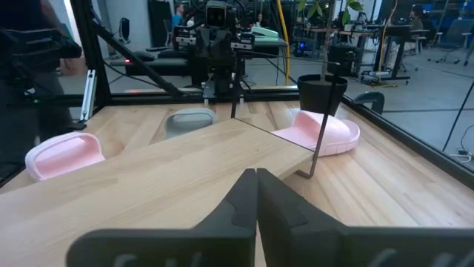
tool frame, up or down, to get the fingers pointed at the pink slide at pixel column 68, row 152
down
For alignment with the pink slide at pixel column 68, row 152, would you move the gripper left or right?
left
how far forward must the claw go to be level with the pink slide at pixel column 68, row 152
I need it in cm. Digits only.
25.5
